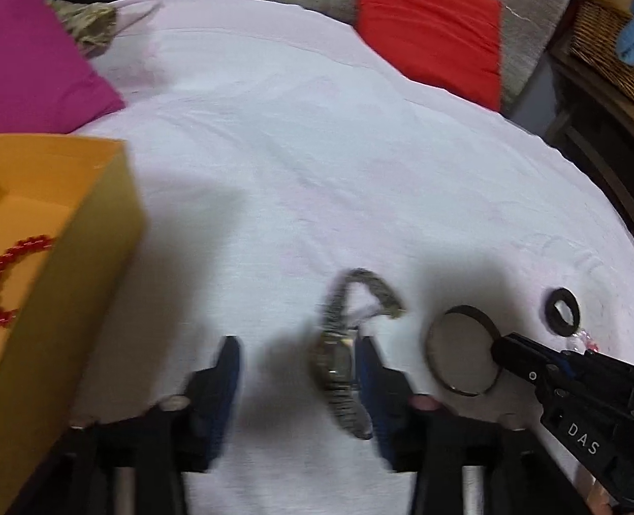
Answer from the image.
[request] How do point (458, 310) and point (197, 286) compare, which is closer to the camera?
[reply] point (197, 286)
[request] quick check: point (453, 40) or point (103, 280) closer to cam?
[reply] point (103, 280)
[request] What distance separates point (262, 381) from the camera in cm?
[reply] 13.4 centimetres
